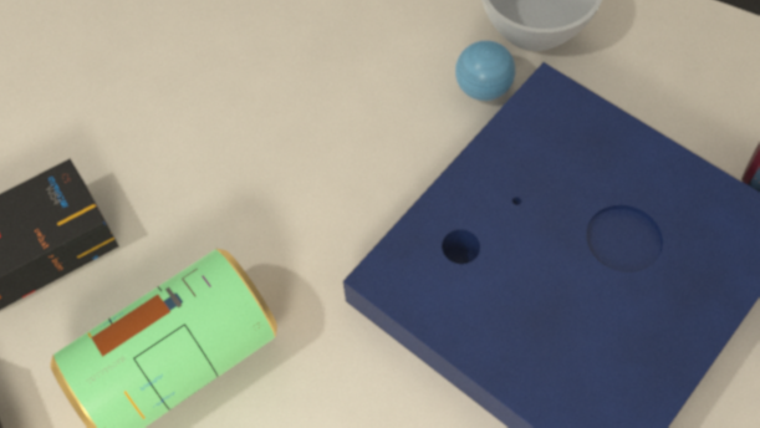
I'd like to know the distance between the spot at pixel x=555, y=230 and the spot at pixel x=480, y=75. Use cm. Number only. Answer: 12.6
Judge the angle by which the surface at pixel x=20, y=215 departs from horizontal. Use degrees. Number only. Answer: 0
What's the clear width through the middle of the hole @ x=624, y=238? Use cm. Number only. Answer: 4.7
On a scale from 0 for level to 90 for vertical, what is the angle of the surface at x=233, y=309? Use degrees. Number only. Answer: 31
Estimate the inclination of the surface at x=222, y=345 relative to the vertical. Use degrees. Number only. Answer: 33
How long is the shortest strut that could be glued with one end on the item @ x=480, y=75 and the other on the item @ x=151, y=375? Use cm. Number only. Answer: 20.6
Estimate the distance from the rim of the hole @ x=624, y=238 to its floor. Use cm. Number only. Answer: 0.5
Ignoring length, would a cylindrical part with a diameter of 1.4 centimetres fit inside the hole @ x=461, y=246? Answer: yes
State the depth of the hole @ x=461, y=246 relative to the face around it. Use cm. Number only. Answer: 2.8
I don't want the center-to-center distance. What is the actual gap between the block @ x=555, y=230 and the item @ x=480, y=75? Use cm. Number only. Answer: 1.0
